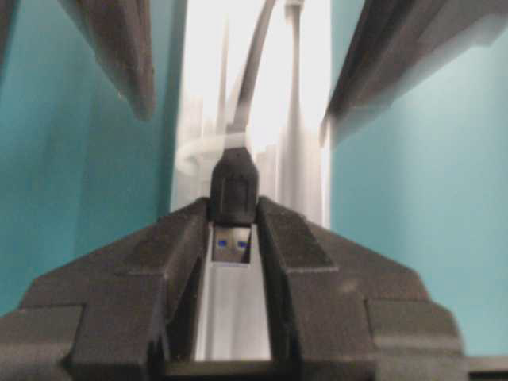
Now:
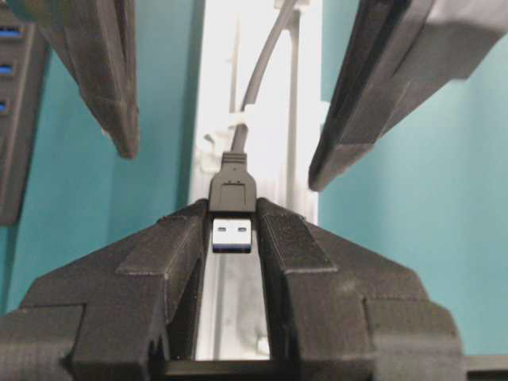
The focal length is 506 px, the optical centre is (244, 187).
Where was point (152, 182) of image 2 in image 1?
[131, 174]
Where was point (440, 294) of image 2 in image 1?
[479, 312]
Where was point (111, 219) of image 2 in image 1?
[81, 220]
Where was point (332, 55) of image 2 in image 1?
[349, 20]
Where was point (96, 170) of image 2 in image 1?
[63, 160]
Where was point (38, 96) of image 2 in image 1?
out of view
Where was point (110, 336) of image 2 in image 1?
on the gripper
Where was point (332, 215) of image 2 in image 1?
[349, 215]
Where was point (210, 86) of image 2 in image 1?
[201, 57]
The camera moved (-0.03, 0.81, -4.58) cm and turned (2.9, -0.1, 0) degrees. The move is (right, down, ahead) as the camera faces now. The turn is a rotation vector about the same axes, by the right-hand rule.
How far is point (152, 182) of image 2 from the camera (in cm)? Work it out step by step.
Same point in image 1: (131, 174)
Lens distortion: small
Without the rotation = (131, 174) rotated by (-2.9, 0.1, 0) degrees = (132, 200)
Disparity in x = 132 - 152 = -20 px
Pixels from centre = 132 - 244 = -112 px
Depth = (focal length * move right - pixels from centre * move ahead) / disparity = (506 * (-0.03) - (-112) * (-4.58)) / (-20) = (-15.18 - 512.96) / (-20) = -528.14 / (-20) = 26.4 cm
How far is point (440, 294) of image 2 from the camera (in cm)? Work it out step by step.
Same point in image 1: (479, 312)
Lens distortion: small
Without the rotation = (479, 312) rotated by (-2.9, 0.1, 0) degrees = (483, 340)
Disparity in y = 340 - 294 = 46 px
Pixels from centre = 340 - 187 = 153 px
Depth = (focal length * move down - pixels from centre * move ahead) / disparity = (506 * 0.81 - 153 * (-4.58)) / 46 = (409.86 - (-700.74)) / 46 = 1110.6 / 46 = 24.1 cm
